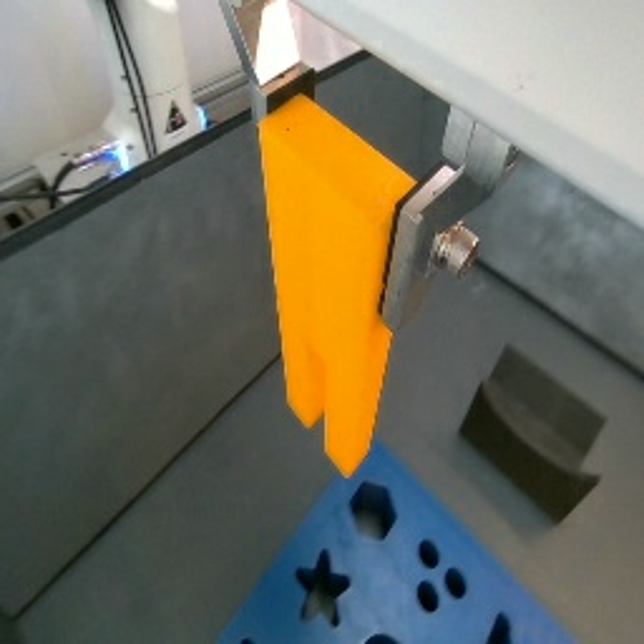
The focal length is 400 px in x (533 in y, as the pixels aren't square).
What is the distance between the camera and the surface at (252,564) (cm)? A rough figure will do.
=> The depth is 38 centimetres.
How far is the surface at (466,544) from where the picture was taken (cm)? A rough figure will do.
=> The depth is 34 centimetres.
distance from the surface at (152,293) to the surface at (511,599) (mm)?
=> It comes to 398 millimetres.
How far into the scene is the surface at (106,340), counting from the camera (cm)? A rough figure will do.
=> That's 39 centimetres.
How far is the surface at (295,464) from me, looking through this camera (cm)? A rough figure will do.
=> Its depth is about 43 centimetres.
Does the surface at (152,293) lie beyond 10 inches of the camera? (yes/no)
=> yes
